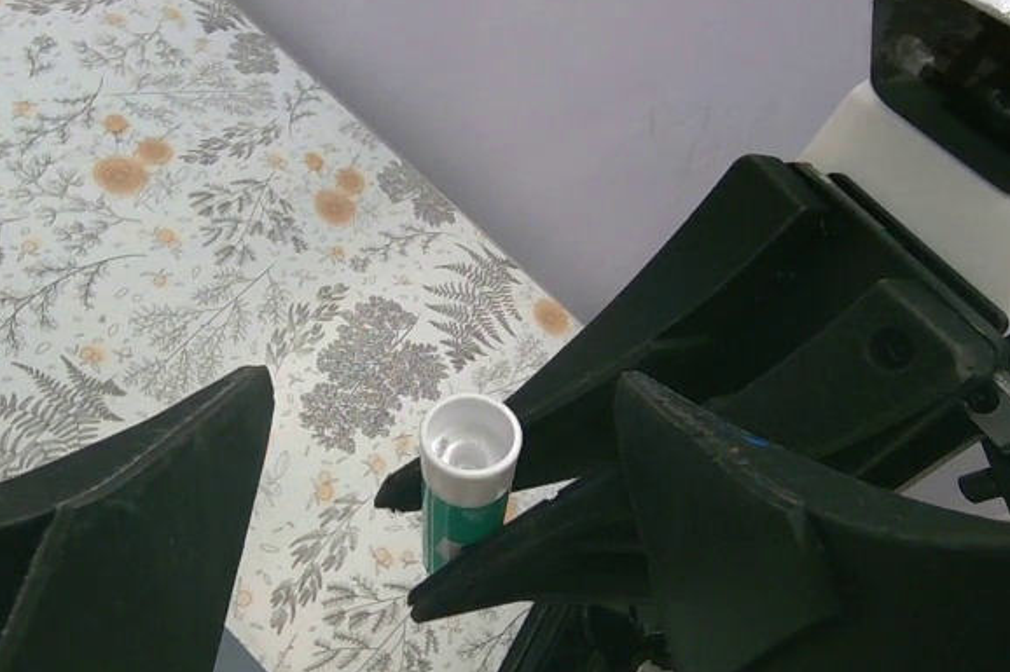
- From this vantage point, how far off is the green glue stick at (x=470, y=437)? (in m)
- About 0.136 m.
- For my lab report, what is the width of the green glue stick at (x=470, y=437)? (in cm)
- About 1.7 cm.
